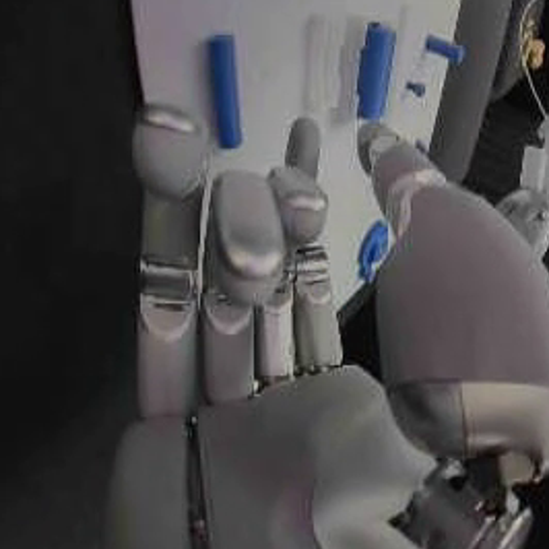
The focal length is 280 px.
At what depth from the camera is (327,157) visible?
0.748 ft

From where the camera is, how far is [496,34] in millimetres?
364

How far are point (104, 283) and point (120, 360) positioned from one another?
5.7cm

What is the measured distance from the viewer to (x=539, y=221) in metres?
0.259

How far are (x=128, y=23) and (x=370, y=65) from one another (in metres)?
0.160

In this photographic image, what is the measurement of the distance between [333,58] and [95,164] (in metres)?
0.168

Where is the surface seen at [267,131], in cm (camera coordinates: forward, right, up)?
(17.9, -0.7, 7.7)

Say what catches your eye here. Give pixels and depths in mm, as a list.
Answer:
- rod (223, 87): 128 mm

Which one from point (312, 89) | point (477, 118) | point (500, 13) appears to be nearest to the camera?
point (312, 89)

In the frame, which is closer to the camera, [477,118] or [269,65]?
[269,65]

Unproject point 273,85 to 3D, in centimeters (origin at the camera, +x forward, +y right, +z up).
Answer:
(16.3, -0.4, 9.7)

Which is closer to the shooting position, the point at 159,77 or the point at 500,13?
the point at 159,77

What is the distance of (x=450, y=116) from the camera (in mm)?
384

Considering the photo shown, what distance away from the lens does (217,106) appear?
0.135m

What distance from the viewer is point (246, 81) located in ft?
0.495

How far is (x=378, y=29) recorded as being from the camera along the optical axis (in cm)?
15.2

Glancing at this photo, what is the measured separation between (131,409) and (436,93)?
46.3cm

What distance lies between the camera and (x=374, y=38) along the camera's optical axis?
0.155 meters
